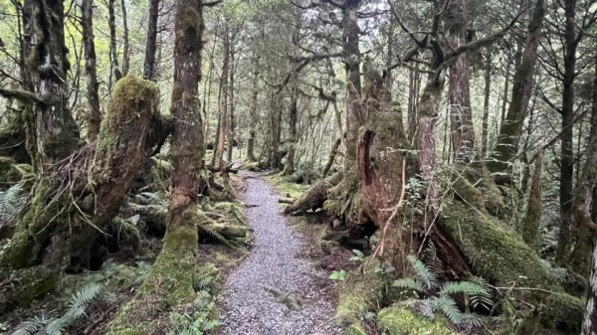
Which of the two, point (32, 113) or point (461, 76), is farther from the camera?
point (461, 76)

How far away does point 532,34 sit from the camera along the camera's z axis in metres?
7.05

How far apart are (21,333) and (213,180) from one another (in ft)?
29.8

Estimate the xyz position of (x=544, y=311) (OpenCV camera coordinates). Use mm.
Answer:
(2615, 1532, 3486)

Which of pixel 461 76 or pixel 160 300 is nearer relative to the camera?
pixel 160 300

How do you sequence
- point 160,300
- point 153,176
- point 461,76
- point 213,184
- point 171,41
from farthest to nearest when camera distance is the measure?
point 171,41
point 213,184
point 153,176
point 461,76
point 160,300

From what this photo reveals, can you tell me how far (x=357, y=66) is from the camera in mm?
10945

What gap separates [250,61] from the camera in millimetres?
21656

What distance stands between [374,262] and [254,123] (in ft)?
68.0

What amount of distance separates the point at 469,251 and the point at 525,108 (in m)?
4.82

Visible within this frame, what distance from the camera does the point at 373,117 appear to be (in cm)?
585

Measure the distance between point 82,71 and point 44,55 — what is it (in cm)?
1182

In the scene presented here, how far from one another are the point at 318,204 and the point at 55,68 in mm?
7158

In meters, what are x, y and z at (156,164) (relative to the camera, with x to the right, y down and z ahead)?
(-3.61, -0.08, 8.35)

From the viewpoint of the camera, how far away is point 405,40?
12789 mm

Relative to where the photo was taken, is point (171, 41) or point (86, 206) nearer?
point (86, 206)

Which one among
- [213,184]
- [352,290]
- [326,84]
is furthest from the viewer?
[326,84]

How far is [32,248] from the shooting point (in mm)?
4520

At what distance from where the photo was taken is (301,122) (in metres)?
21.7

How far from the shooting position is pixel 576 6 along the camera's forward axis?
845 centimetres

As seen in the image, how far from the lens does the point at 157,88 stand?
480cm

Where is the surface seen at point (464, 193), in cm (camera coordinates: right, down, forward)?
(250, 39, 495)

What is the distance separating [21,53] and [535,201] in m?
10.1
